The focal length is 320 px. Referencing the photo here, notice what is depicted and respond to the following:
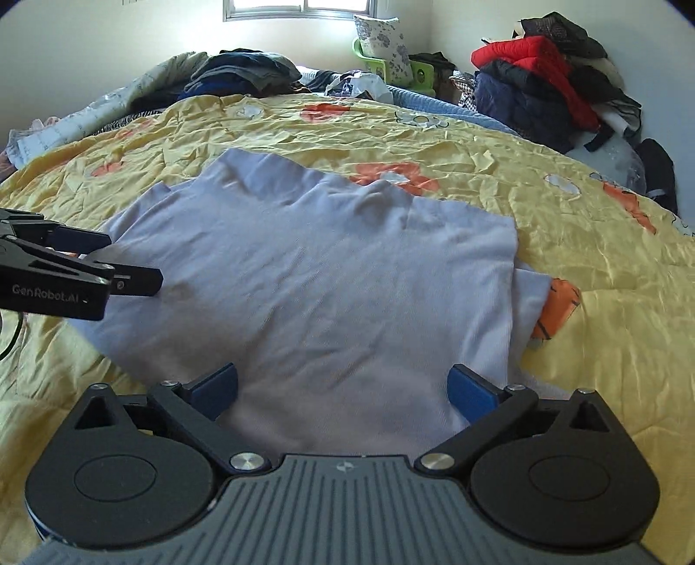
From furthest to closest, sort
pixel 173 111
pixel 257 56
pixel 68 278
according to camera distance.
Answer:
pixel 257 56 → pixel 173 111 → pixel 68 278

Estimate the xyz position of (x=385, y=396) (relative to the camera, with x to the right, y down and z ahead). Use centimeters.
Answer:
(2.0, 4.9, 14.5)

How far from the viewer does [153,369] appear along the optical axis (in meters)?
0.148

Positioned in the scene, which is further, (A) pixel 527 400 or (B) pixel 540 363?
(B) pixel 540 363

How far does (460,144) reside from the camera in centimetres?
44.5

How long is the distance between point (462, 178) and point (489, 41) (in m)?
1.752

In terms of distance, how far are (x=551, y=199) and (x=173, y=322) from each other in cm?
42.1

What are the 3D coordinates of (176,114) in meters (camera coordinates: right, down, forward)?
(-0.351, -0.373, 0.546)

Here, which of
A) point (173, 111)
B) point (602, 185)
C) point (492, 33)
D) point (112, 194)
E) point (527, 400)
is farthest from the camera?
point (492, 33)

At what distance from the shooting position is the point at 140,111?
2.541 ft

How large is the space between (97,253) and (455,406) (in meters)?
0.263

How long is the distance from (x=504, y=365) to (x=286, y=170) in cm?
26.9

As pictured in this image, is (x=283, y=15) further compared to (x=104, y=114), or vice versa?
(x=283, y=15)

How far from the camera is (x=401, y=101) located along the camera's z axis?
74.5 cm

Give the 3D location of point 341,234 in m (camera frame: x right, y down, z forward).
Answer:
(-0.001, -0.043, 0.247)

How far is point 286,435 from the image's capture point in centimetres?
13.0

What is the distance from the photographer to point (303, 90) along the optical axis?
2.518 feet

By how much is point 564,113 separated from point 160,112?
1.552m

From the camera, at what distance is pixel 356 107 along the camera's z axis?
22.25 inches

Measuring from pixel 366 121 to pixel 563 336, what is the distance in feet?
1.571

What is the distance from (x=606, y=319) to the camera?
19.0 centimetres

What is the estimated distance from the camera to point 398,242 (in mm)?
242
